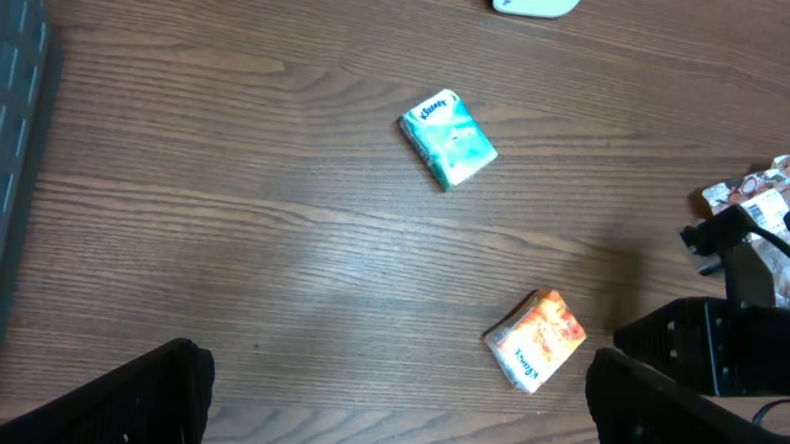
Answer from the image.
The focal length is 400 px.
**What width must the gripper clear to close on the orange packet at (533,339) in centimetres? Return JSON.**
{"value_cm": 7.4}

**Edge to edge, how wide is the teal tissue pack at (453,147) in centimetres? Return JSON.**
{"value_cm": 5.5}

**Compute the norm of the vector from the teal tissue pack at (453,147) to the orange packet at (533,339). Give it in centimetres. Return JSON.**
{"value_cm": 17.3}

